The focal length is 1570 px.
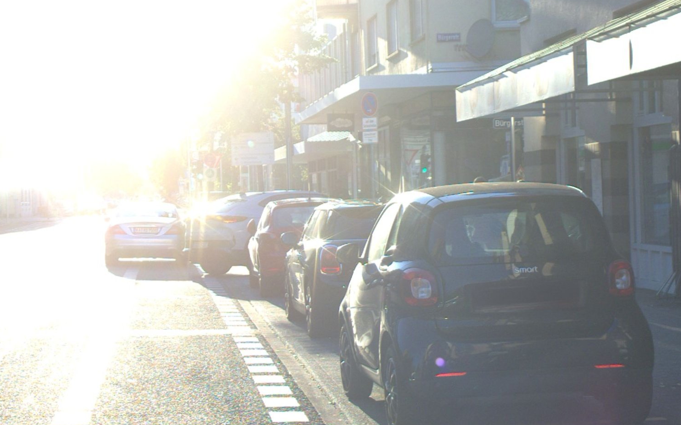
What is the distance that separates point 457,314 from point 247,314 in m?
10.8

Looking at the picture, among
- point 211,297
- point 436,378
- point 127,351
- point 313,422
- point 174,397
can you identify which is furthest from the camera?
point 211,297

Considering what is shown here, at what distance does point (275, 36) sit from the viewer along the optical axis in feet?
118

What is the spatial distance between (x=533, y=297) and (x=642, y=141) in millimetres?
12413

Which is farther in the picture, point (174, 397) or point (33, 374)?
point (33, 374)

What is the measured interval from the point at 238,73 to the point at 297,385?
954 inches

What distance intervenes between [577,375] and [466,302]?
0.83 meters

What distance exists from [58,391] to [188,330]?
552 cm

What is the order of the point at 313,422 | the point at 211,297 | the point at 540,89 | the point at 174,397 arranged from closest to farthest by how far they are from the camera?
the point at 313,422
the point at 174,397
the point at 540,89
the point at 211,297

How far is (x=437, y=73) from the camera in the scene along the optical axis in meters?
37.1

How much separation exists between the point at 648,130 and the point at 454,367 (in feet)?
41.1

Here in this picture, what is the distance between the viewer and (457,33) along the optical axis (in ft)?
117

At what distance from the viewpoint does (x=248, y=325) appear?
60.7 feet

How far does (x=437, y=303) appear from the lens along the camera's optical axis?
9.57 meters

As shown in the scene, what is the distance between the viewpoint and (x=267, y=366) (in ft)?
46.3

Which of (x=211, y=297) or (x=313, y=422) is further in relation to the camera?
(x=211, y=297)

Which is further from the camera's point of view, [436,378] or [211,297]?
[211,297]

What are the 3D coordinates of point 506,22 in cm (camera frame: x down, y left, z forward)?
(-428, -376, 3556)

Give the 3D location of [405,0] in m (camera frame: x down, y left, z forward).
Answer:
(-5.60, -1.73, 41.60)

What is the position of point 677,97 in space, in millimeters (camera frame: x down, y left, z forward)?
(-1416, -4184, 19539)

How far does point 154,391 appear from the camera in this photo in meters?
12.3

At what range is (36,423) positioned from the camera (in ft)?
34.9

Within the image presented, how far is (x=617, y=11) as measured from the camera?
21.7 meters
